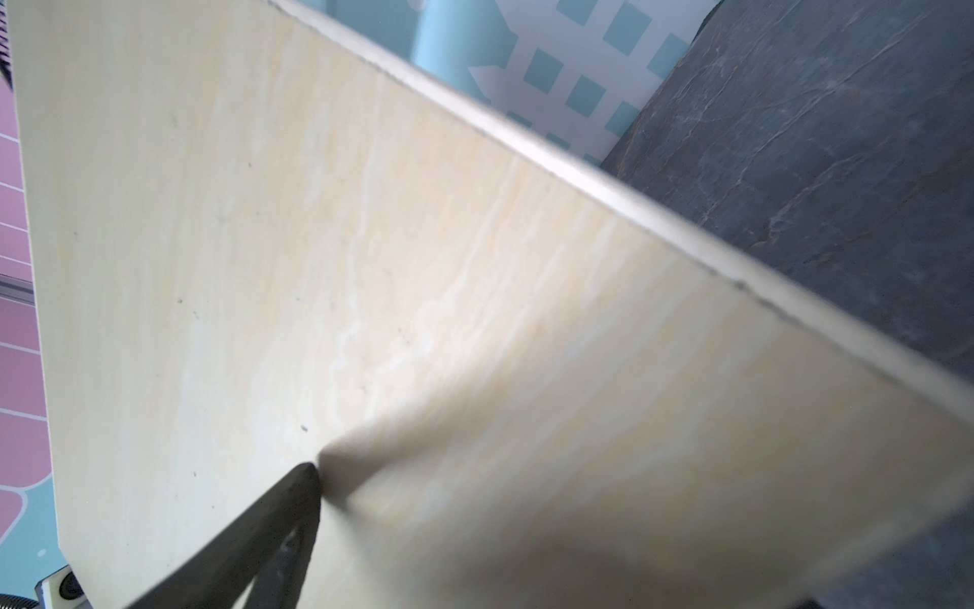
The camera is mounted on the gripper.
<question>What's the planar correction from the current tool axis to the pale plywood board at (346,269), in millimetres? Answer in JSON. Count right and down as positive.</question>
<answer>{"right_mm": -32, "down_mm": -58}</answer>
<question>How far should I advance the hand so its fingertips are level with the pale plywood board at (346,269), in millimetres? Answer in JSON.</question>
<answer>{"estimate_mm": 11}</answer>
